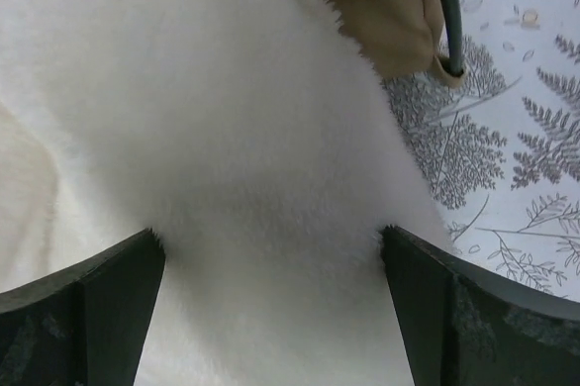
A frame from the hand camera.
Laterally, the fur at pixel (197, 100) lies away from the gripper tips by 1.0 inches to the left.
Ignoring sideways offset, the fur at pixel (197, 100) is ahead of the fingertips along the gripper's pointing direction by 1.2 inches.
